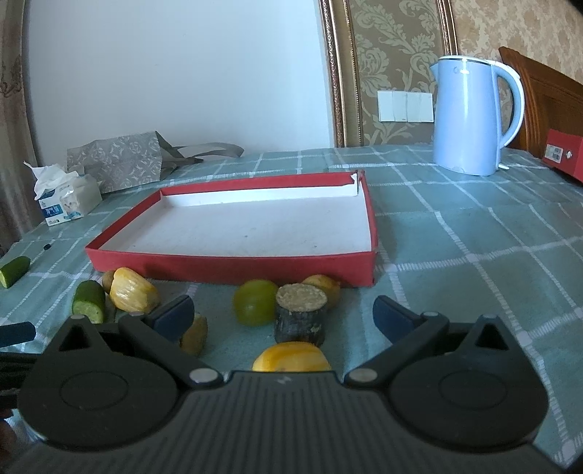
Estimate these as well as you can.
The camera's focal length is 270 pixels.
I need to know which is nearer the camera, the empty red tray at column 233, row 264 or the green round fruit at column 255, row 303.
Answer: Closer: the green round fruit
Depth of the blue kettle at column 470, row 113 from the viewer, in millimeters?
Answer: The camera is 387 mm from the blue kettle at column 470, row 113.
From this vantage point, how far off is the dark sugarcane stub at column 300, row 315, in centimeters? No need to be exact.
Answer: Around 16 cm.
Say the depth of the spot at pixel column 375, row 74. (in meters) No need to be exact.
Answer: Its depth is about 0.62 m.
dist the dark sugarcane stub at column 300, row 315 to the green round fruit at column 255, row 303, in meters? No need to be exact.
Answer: Straight line: 0.04 m.
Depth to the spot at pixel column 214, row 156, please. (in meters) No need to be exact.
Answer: Approximately 0.67 m.
